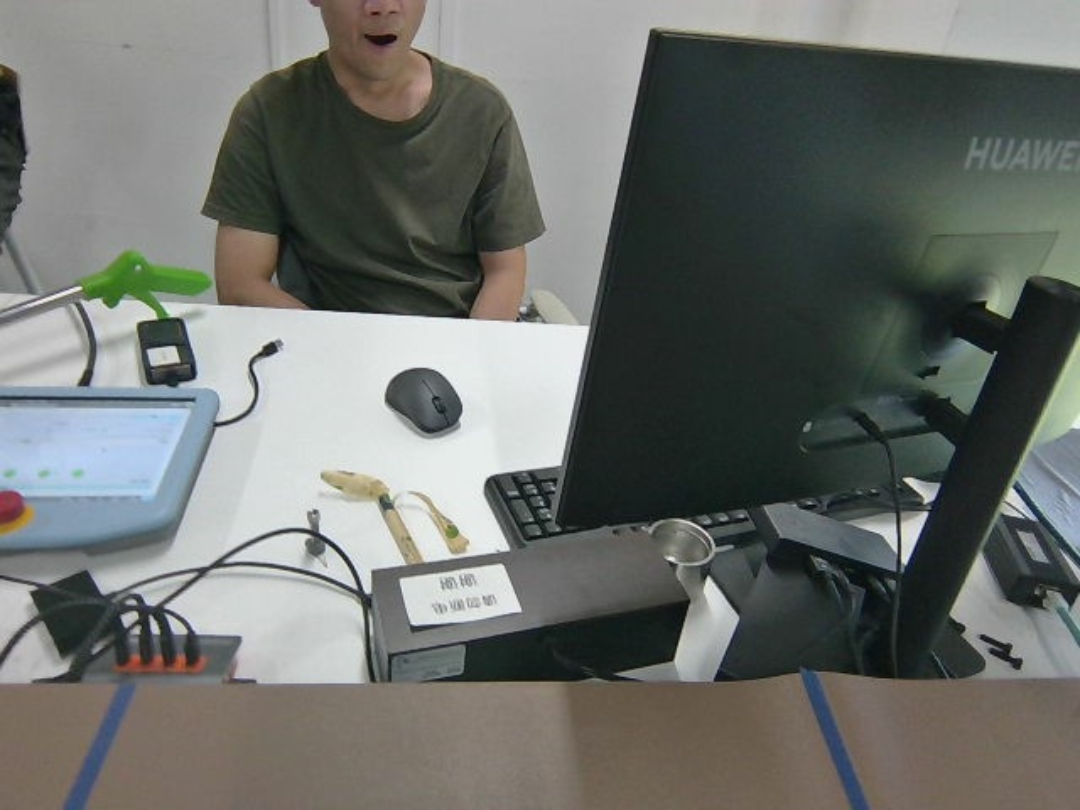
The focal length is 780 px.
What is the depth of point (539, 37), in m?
2.048
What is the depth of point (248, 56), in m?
1.986
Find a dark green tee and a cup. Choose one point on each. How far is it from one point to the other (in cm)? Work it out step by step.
Dark green tee: at (388, 206), depth ≈ 121.7 cm
Cup: at (684, 544), depth ≈ 68.7 cm
Gap in the image plane ≈ 56.4 cm
Depth gap = 121.7 - 68.7 = 53.0 cm
Straight-line distance = √(gap in the image plane² + depth gap²) = √(56.4² + 53.0²) = 77.4 cm
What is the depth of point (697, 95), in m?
0.379
